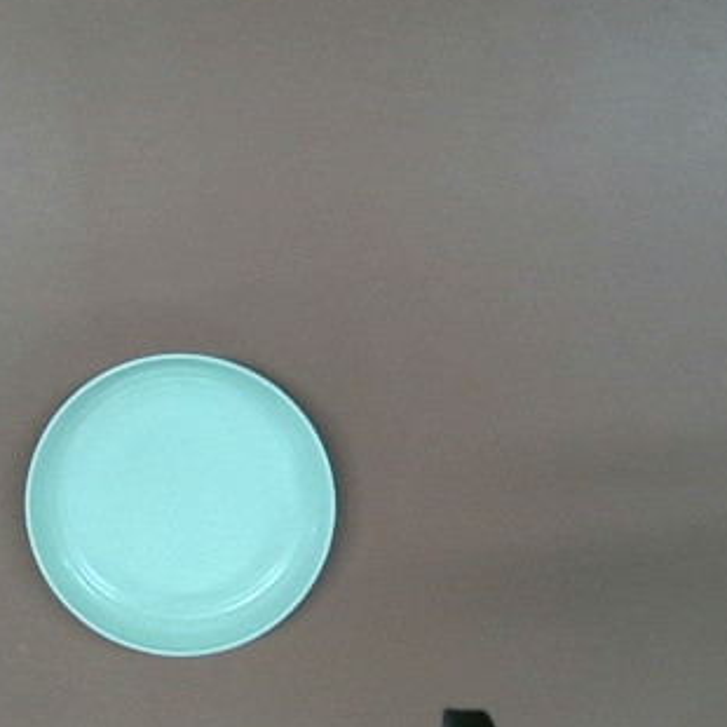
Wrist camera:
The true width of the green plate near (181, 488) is 0.197 metres.
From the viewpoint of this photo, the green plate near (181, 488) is 0.598 metres away.
